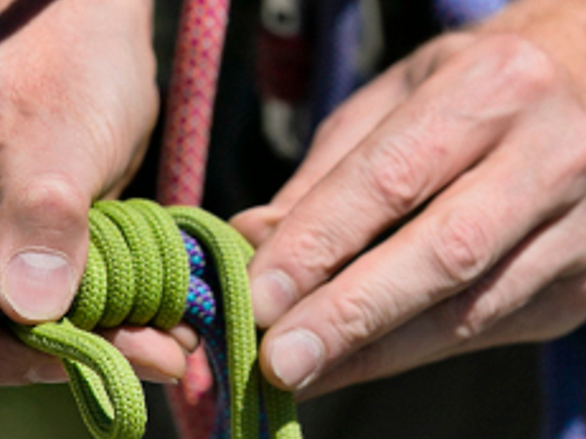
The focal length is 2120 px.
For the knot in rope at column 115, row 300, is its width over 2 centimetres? Yes
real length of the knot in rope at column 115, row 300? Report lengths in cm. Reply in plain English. 4.8 centimetres end to end.
